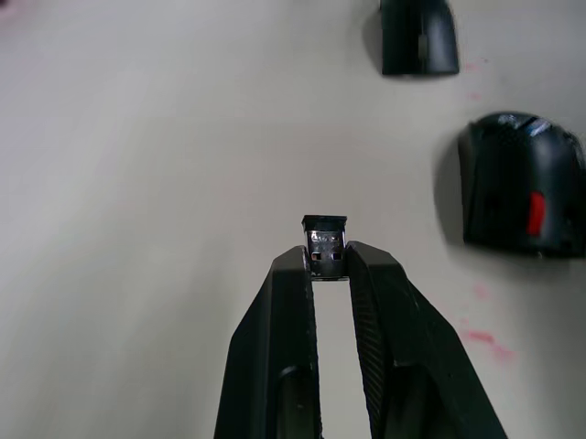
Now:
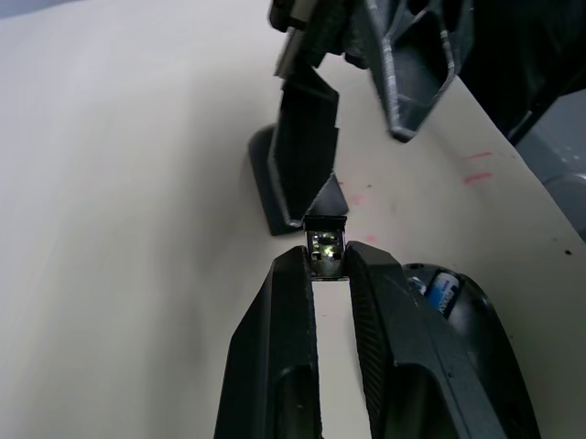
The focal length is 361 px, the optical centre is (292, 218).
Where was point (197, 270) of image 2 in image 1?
[314, 73]
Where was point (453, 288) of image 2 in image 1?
[542, 128]
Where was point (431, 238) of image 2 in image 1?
[530, 103]
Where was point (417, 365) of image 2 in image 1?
on the gripper
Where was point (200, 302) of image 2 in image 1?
[312, 93]
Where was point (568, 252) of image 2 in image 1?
out of view
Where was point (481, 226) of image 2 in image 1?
[582, 108]
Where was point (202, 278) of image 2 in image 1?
[317, 79]
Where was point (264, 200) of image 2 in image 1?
[387, 39]
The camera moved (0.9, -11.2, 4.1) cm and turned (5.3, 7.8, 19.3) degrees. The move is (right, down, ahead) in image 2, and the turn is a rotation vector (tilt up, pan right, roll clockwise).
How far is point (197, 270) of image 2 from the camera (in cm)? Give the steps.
In image 1: (314, 73)
Lens distortion: small
Without the rotation = (314, 73) rotated by (-5.3, -7.8, -19.3) degrees = (223, 118)
Disparity in y = 118 - 270 = -152 px
Pixels from centre = 118 - 218 = -100 px
Depth = (focal length * move down - pixels from centre * move ahead) / disparity = (361 * (-11.2) - (-100) * 4.1) / (-152) = (-4043.2 - (-410)) / (-152) = -3633.2 / (-152) = 23.9 cm
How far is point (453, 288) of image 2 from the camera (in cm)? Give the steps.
In image 1: (542, 128)
Lens distortion: small
Without the rotation = (542, 128) rotated by (-5.3, -7.8, -19.3) degrees = (438, 105)
Disparity in y = 105 - 288 = -183 px
Pixels from centre = 105 - 218 = -113 px
Depth = (focal length * move down - pixels from centre * move ahead) / disparity = (361 * (-11.2) - (-113) * 4.1) / (-183) = (-4043.2 - (-463.3)) / (-183) = -3579.9 / (-183) = 19.6 cm
